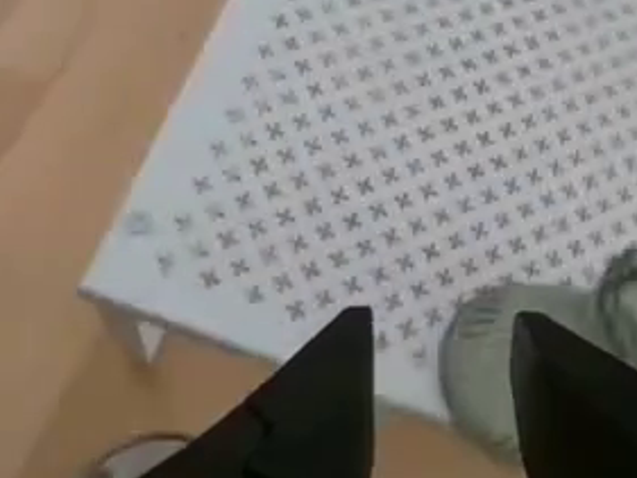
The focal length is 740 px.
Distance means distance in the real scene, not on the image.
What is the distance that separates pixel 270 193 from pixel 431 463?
0.676 ft

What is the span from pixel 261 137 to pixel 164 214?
0.048m

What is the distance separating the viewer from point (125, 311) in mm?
260

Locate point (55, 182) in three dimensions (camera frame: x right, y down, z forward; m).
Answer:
(-0.147, -0.032, 0.428)

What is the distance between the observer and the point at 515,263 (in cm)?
28.3

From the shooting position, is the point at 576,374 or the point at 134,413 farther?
the point at 134,413

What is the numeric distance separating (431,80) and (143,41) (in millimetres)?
230

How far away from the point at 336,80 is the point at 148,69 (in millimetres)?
201

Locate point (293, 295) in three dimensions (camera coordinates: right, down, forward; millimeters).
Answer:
(-8, 20, 266)

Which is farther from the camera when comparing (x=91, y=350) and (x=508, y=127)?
(x=91, y=350)

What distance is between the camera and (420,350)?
265 millimetres

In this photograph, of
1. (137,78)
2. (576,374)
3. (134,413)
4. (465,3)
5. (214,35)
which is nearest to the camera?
(576,374)

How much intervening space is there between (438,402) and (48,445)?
22.0cm

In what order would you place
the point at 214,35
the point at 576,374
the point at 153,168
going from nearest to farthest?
the point at 576,374, the point at 153,168, the point at 214,35

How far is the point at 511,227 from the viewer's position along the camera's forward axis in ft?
0.944

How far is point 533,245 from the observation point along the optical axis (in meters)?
0.287

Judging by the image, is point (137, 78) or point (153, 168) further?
point (137, 78)

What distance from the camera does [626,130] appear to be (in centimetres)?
31.1

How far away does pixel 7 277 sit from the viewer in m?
0.407

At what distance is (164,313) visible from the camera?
0.843ft

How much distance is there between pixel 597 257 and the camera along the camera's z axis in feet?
0.948

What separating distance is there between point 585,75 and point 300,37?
0.128m

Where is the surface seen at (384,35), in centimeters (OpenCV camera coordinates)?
(2.8, -8.7, 30.9)
